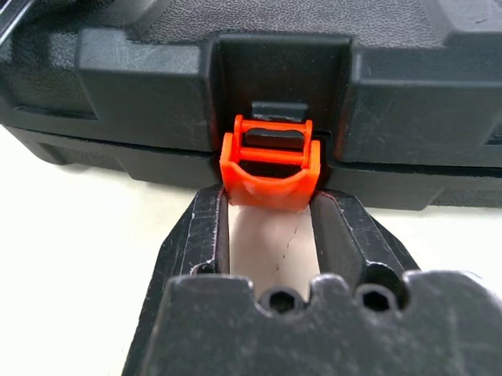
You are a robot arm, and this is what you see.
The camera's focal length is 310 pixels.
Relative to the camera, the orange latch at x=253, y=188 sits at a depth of 8.9 centimetres.
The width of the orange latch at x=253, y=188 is 2.7 centimetres.
